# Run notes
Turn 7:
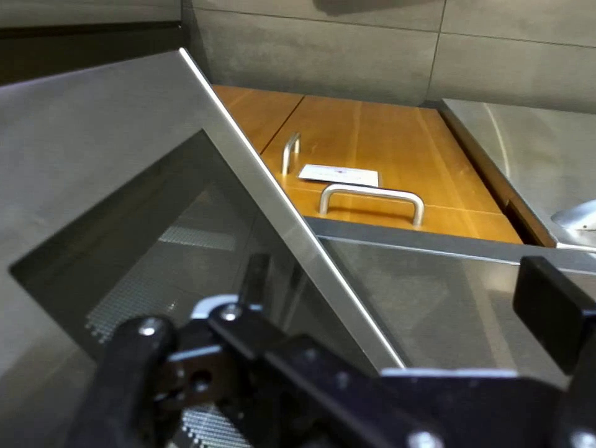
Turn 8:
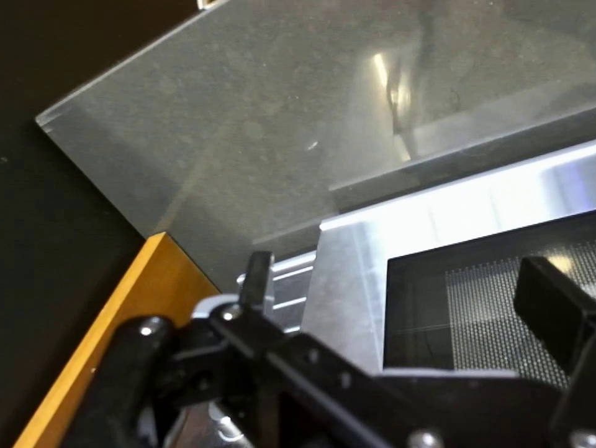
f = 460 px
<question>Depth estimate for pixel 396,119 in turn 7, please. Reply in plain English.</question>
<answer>I'd say 907 millimetres.</answer>
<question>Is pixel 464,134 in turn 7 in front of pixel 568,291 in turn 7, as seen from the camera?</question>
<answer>Nope</answer>
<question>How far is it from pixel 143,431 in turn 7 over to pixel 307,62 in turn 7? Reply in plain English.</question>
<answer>roughly 1133 millimetres</answer>
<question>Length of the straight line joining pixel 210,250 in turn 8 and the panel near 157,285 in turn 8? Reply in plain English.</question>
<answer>It's about 50 millimetres.</answer>
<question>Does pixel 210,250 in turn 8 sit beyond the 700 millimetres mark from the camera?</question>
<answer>Nope</answer>
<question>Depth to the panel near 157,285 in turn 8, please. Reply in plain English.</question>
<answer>Depth: 362 millimetres.</answer>
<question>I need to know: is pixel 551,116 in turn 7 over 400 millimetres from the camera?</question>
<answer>Yep</answer>
